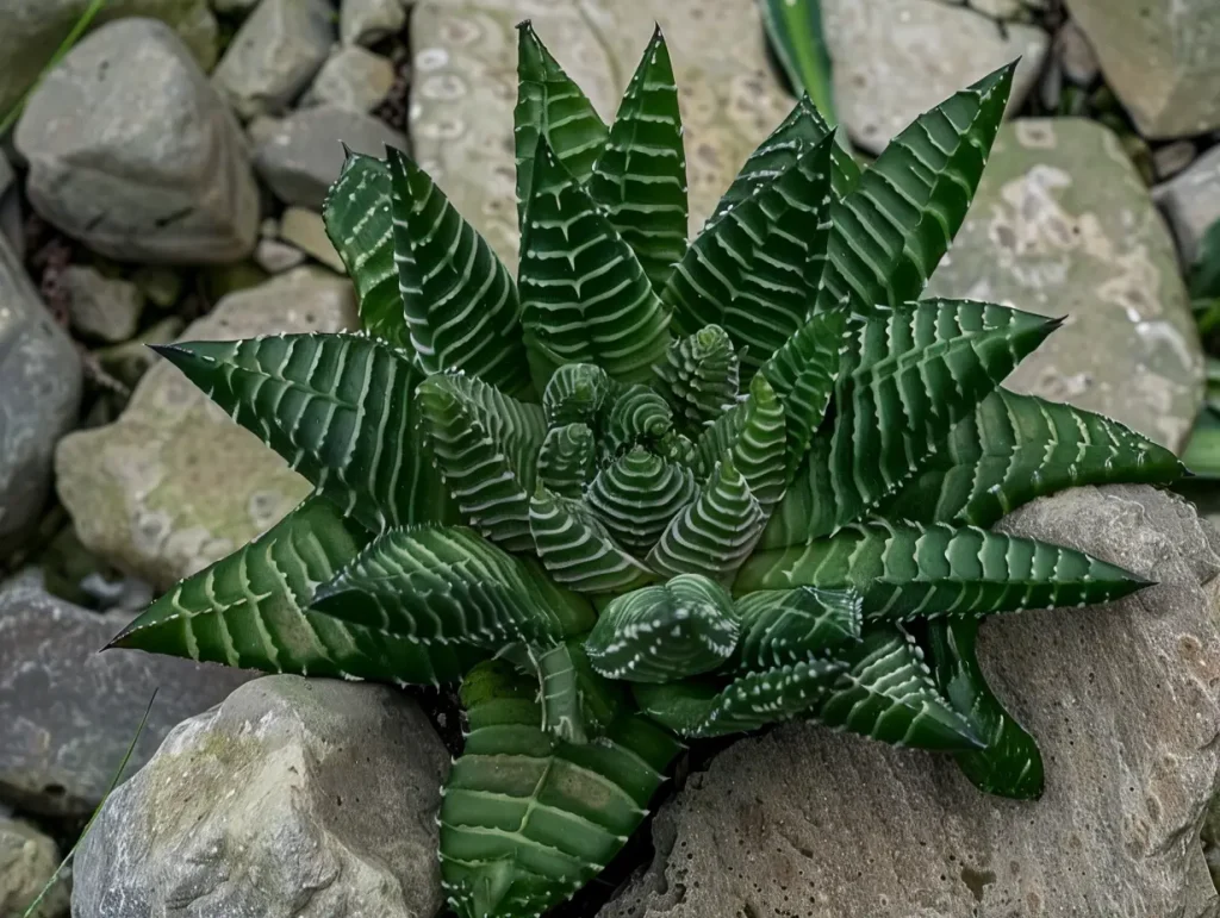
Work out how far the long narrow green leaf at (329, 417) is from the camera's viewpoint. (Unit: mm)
Roughly 205 mm
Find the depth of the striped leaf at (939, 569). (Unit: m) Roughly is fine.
Roughly 0.21 m
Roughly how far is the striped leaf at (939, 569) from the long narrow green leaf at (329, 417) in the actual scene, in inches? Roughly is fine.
Roughly 3 in
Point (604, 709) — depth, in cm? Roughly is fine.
Roughly 21 cm
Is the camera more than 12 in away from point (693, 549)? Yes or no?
No
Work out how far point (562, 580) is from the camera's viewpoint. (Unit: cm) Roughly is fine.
Roughly 21 cm
